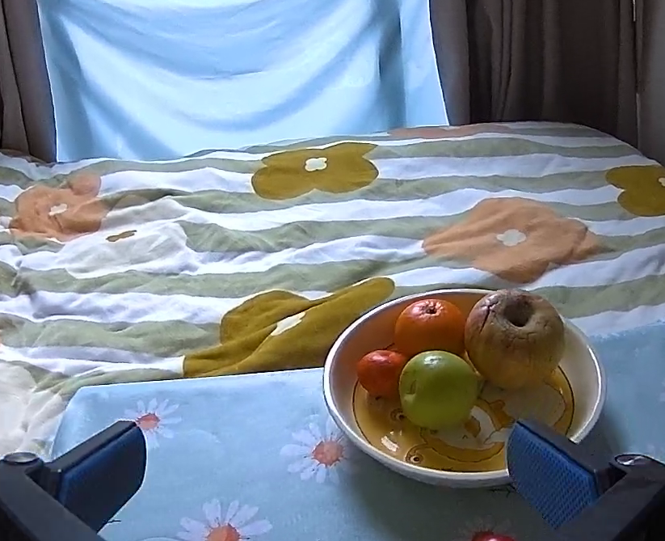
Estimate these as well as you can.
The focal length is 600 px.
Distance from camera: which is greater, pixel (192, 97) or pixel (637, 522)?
Pixel (192, 97).

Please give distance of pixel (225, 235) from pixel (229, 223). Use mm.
45 millimeters.

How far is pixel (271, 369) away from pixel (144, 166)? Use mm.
778 millimeters.

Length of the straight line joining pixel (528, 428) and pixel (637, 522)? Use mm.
56 millimeters.

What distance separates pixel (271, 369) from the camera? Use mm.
748 millimeters.

